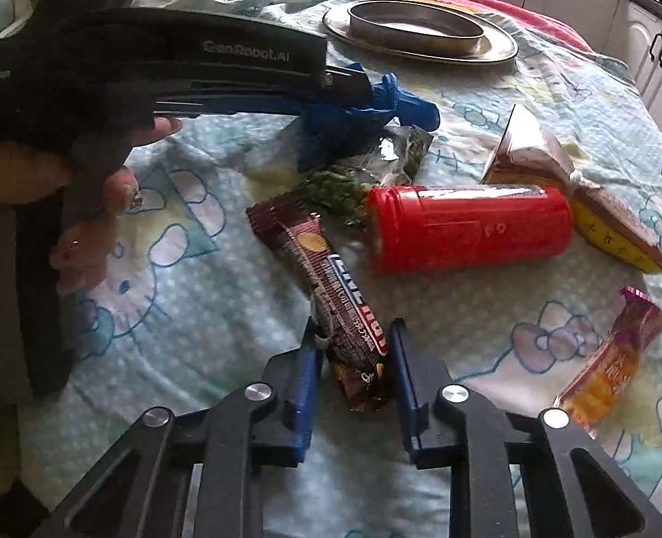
depth of pixel (633, 270)
1: 0.130 m
2: 0.063 m
1
Next: depth of pixel (565, 159) minus depth of pixel (261, 459).
1: 0.069 m
2: 0.036 m
1
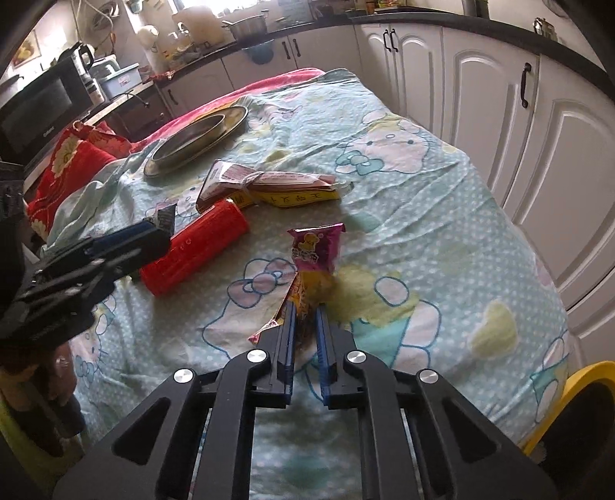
depth of pixel (502, 277)
1: 0.195 m
2: 0.107 m
2
Next: depth of pixel (185, 246) minus depth of pixel (472, 352).
1: 0.063 m
2: 0.106 m
1
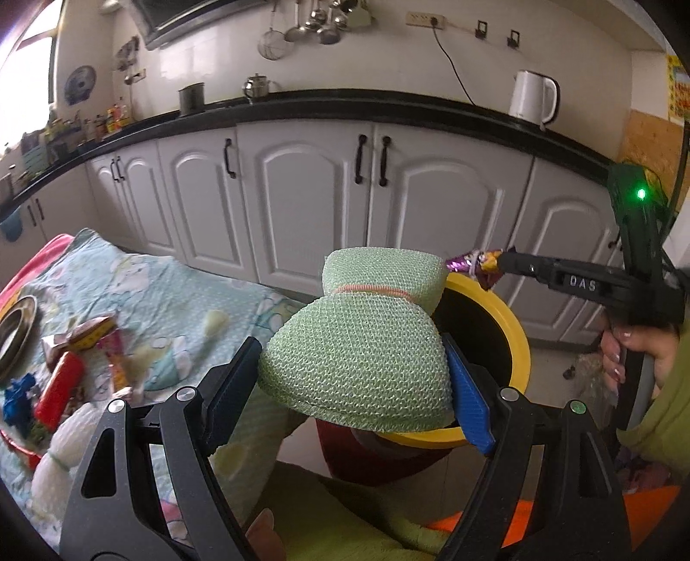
depth of pixel (331, 314)
1: 0.114 m
2: 0.080 m
1
Next: depth of pixel (144, 230) minus depth of pixel (544, 229).
1: 1.743 m
2: 0.470 m
3: 0.905 m
2
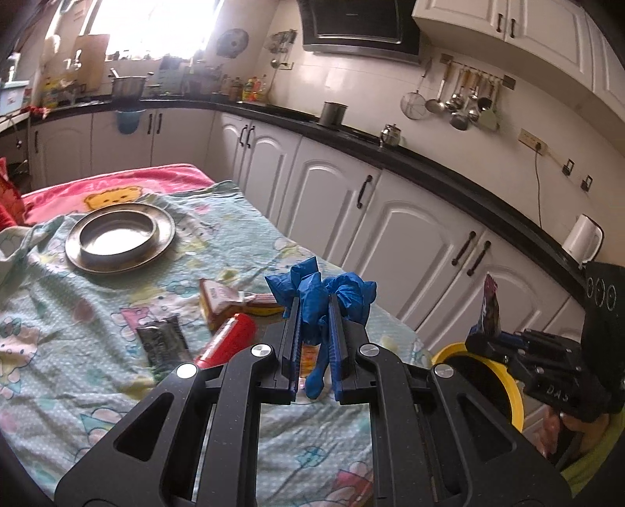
depth of pixel (282, 202)
1: 0.555 m
2: 1.118 m
2
Next: depth of pixel (273, 103) minus depth of pixel (412, 295).
1: 0.937 m
2: 1.939 m
3: 0.452 m
1
